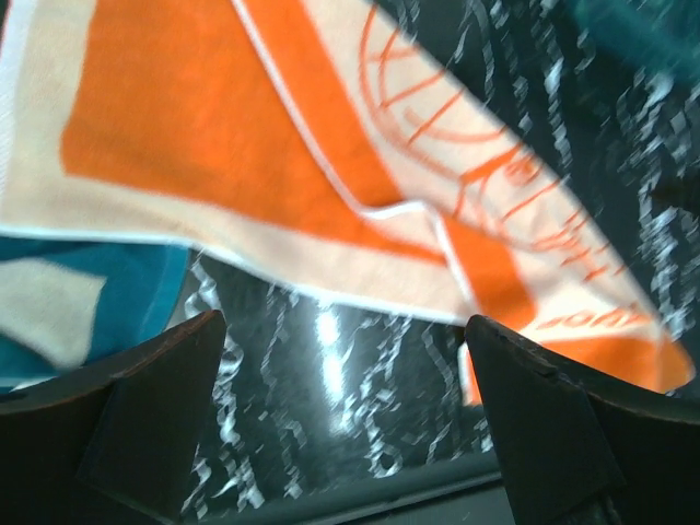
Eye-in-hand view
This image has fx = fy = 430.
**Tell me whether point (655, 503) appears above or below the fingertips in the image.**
Below.

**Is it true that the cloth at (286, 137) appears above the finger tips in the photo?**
Yes.

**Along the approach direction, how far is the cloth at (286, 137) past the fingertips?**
About 22.1 cm.

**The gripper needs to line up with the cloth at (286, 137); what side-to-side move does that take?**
5.3 cm left.

